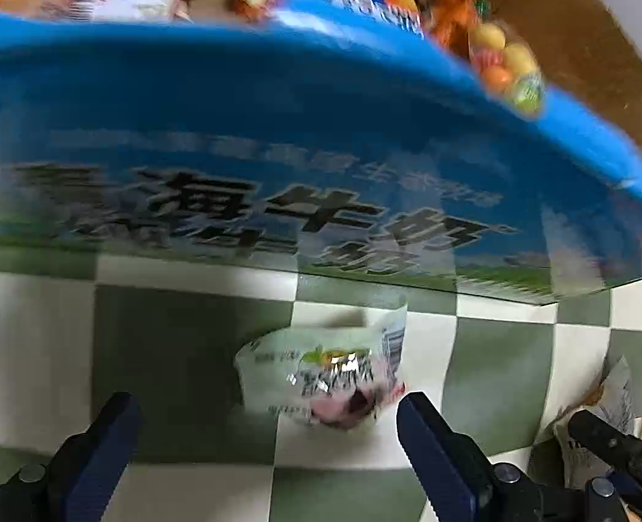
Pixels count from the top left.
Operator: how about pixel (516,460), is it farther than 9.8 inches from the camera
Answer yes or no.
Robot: no
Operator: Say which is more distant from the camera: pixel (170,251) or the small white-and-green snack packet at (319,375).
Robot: The small white-and-green snack packet at (319,375) is farther.
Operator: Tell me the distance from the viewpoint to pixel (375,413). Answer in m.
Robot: 0.144 meters from the camera.
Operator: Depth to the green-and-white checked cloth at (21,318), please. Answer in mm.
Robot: It's about 106 millimeters away.
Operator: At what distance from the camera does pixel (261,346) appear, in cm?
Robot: Close to 13.3 centimeters.
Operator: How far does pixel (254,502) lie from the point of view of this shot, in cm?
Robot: About 12.8 centimeters.
